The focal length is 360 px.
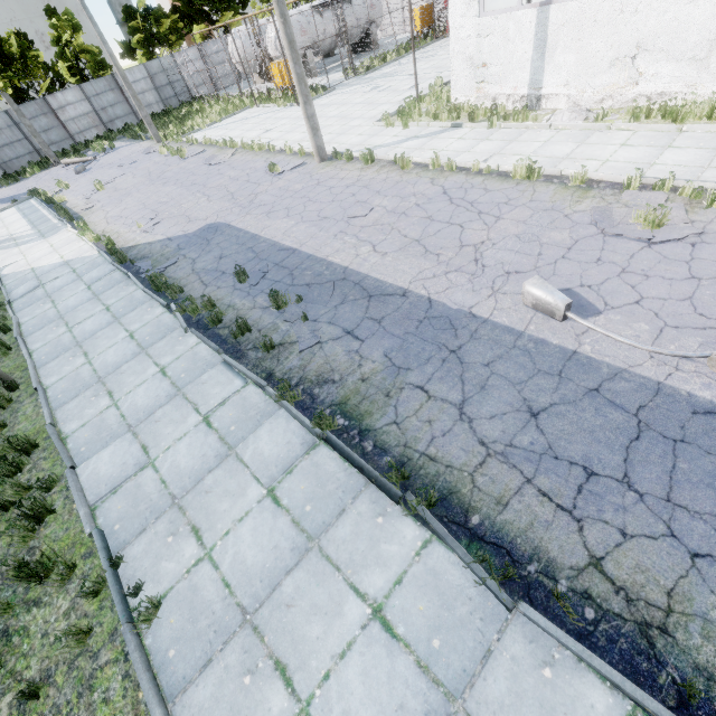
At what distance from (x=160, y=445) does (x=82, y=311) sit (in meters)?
6.39

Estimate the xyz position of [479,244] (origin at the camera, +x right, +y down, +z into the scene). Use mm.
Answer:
(2650, -2479, 7816)

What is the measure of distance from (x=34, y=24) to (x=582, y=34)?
333ft

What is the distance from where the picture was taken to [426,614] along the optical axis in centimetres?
361

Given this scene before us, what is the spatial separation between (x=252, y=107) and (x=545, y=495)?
30620 millimetres

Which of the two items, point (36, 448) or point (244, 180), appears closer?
point (36, 448)

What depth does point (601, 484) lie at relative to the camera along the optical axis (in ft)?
13.3

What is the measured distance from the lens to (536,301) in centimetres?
598

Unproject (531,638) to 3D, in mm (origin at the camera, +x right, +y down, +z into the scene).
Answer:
(1610, 2593, 3312)

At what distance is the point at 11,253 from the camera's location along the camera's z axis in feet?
48.7

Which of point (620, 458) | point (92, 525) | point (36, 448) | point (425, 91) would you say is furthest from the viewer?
point (425, 91)

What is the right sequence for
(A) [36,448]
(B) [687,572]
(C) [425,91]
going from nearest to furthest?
(B) [687,572] < (A) [36,448] < (C) [425,91]

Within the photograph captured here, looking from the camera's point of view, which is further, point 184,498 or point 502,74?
point 502,74

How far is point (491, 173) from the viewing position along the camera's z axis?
10.0 m

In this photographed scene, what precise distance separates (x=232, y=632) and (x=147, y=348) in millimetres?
6119

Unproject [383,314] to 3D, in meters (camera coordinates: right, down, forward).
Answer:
(0.49, -0.83, 6.92)

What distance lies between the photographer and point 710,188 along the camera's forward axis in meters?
7.30

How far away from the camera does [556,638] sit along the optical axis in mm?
3201

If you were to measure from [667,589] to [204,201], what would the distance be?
16.0m

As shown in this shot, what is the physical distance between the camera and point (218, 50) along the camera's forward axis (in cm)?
3534

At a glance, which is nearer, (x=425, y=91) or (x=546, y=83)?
(x=546, y=83)

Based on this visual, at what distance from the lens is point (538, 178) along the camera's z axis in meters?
9.21

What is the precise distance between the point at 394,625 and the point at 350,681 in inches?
24.0
